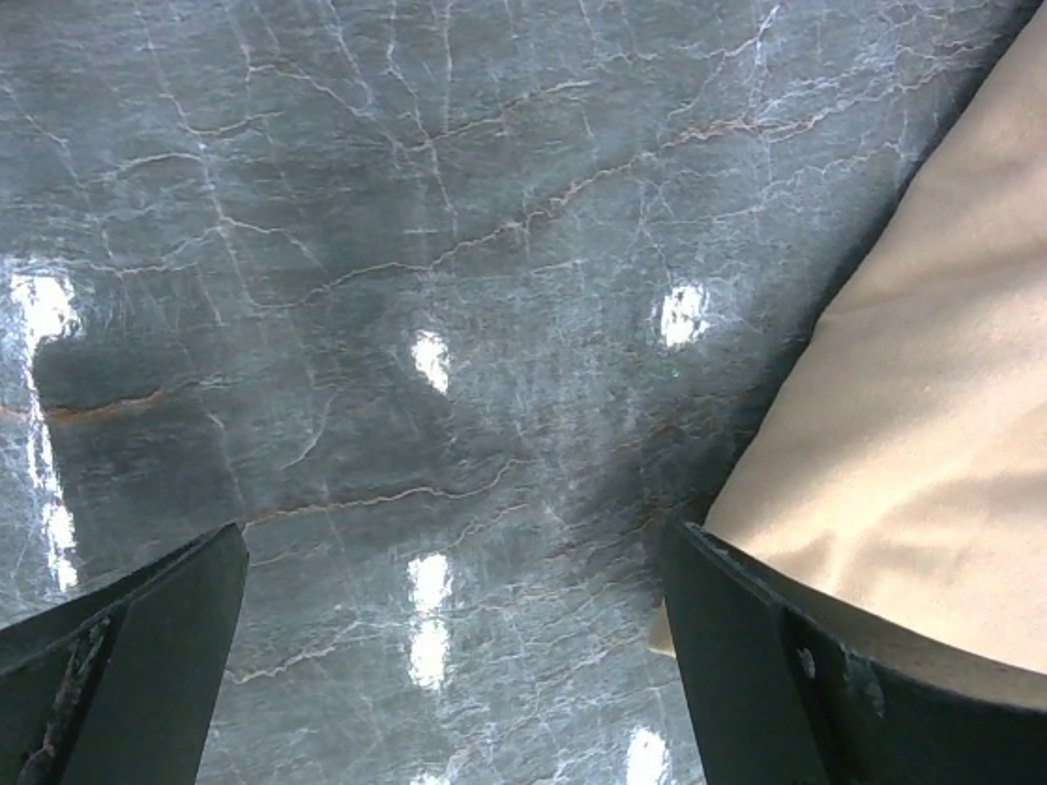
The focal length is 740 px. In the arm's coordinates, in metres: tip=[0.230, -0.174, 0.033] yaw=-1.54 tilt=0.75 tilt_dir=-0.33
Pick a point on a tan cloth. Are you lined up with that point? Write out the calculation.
Tan cloth: at (890, 478)
Going straight down, the gripper lands at: (417, 513)
Gap right in the image ~ 0.108 m
Gap up in the image ~ 0.008 m
Image right, in the arm's axes = (cos(yaw), sin(yaw)) = (cos(-1.54), sin(-1.54)) = (0.031, -1.000)
Image up, in the arm's axes = (-sin(yaw), cos(yaw)) = (1.000, 0.031)
Move = gap right * image right + gap up * image up = 0.108 * (0.031, -1.000) + 0.008 * (1.000, 0.031) = (0.011, -0.108) m
Target = tip + move = (0.230, -0.174) + (0.011, -0.108) = (0.241, -0.282) m
Length of the move = sqrt(0.011**2 + (-0.108)**2) = 0.109 m
Lined up (within 0.02 m)? 0.109 >= 0.02, so no
